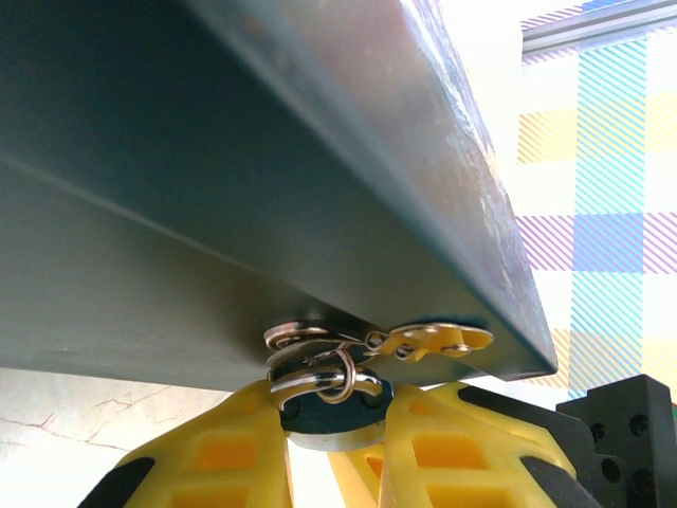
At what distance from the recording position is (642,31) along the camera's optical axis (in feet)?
2.005

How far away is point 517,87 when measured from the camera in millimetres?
624

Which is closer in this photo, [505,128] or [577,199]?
[505,128]

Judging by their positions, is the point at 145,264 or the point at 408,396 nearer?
the point at 145,264

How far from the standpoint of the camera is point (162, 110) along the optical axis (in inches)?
1.23

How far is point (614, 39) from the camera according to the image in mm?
630

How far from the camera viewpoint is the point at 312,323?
7.6 cm

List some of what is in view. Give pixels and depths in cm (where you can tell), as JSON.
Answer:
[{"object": "padlock", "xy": [326, 411], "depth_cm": 8.1}, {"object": "yellowish latch plate", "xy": [436, 339]}]

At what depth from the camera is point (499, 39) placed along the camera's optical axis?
52.1 centimetres

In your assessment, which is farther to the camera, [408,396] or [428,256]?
[408,396]

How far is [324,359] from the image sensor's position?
77mm

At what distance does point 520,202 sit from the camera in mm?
683

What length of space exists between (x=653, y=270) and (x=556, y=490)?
0.668 meters

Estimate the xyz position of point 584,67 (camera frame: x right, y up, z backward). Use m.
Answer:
(0.403, 0.301, -0.657)

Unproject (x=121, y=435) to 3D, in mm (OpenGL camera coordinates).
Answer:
(-65, -56, -127)

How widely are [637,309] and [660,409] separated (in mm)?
561

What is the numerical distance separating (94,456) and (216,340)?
73mm

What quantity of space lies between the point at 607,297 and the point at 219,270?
2.253 ft
